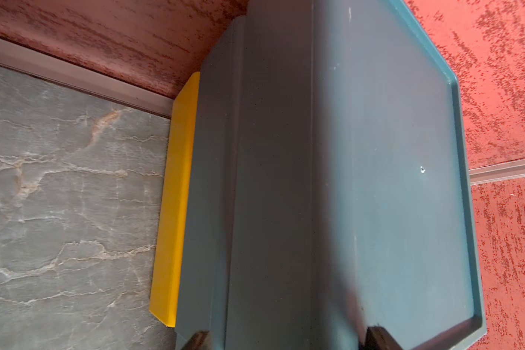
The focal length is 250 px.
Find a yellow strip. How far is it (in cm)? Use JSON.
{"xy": [176, 189], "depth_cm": 21.8}
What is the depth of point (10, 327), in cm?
18.3
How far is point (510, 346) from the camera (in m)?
0.557
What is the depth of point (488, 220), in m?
0.609
